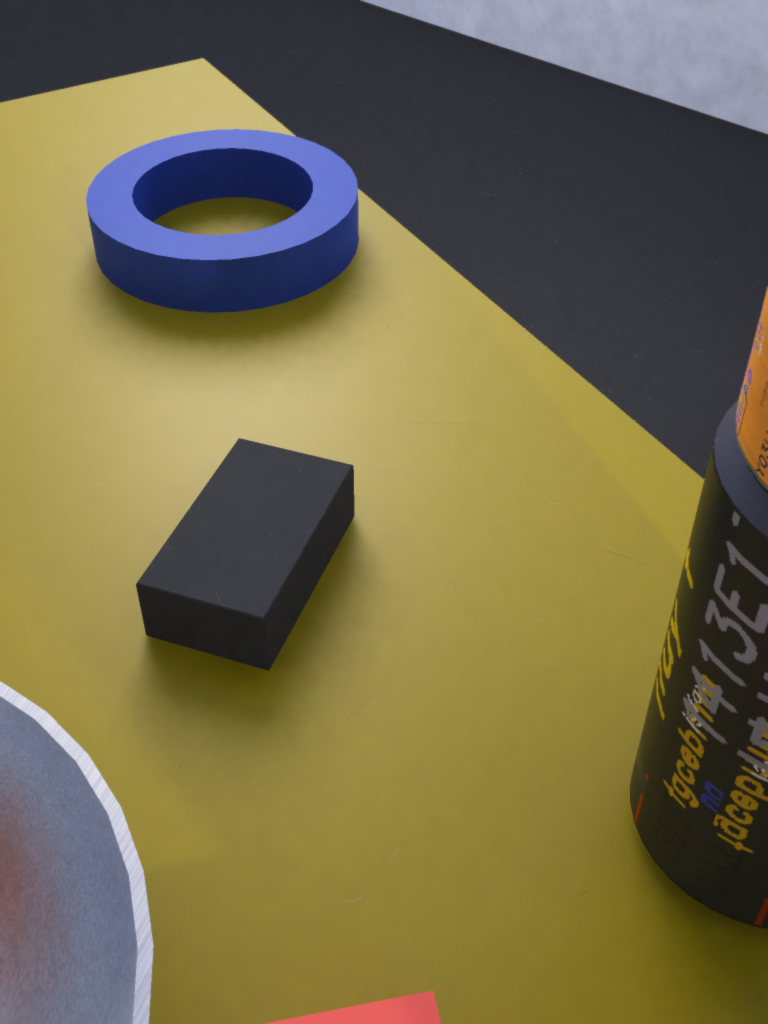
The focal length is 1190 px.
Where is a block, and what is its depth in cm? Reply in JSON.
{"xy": [248, 553], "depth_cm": 34.5}
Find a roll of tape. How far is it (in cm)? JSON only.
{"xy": [231, 259], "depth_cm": 46.1}
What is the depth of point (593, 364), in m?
1.921
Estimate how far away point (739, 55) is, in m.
2.482
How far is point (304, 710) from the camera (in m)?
0.332
